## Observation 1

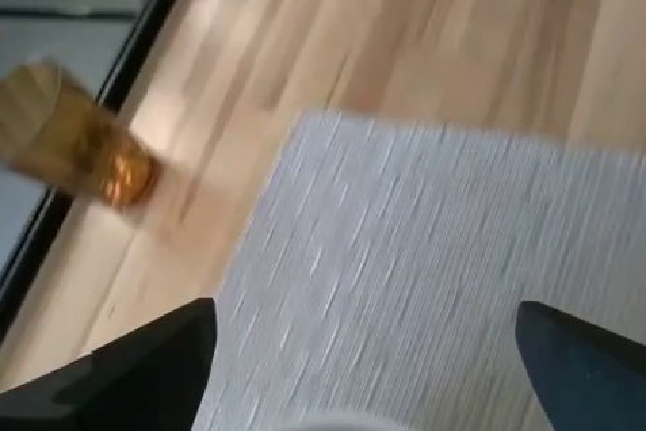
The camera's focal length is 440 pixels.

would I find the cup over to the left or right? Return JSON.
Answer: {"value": "left"}
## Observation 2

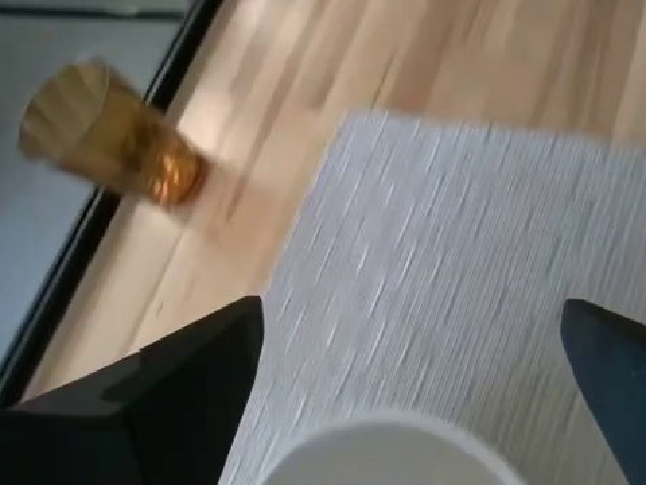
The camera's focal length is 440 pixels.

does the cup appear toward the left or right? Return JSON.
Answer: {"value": "left"}
